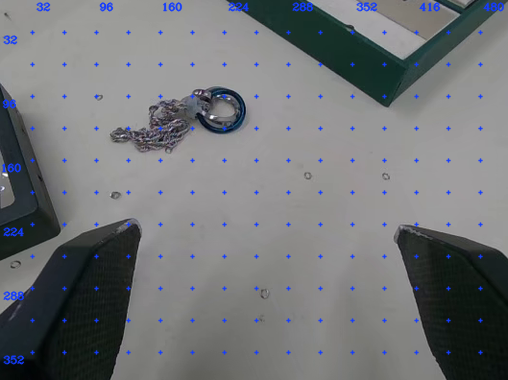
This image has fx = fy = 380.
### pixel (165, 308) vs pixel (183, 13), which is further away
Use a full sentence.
Between pixel (165, 308) and pixel (183, 13), the one lying at greater depth is pixel (183, 13).

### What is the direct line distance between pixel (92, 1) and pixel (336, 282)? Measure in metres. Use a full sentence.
As the crow flies, pixel (92, 1) to pixel (336, 282) is 0.194 meters.

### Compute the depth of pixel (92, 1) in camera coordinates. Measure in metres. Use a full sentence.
The distance between the lens and pixel (92, 1) is 0.206 meters.

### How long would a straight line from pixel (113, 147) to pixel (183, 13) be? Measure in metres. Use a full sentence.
Measured in 3D, the distance from pixel (113, 147) to pixel (183, 13) is 0.095 meters.

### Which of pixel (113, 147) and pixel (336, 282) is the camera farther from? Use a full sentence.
For pixel (113, 147) versus pixel (336, 282), the deeper object is pixel (113, 147).

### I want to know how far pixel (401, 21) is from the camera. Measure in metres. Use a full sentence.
Pixel (401, 21) appears at a camera distance of 0.202 meters.

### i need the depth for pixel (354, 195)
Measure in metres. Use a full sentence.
Looking through the camera, pixel (354, 195) is about 0.150 meters away.

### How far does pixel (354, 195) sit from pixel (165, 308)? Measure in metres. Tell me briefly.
Straight-line distance, pixel (165, 308) to pixel (354, 195): 0.083 meters.

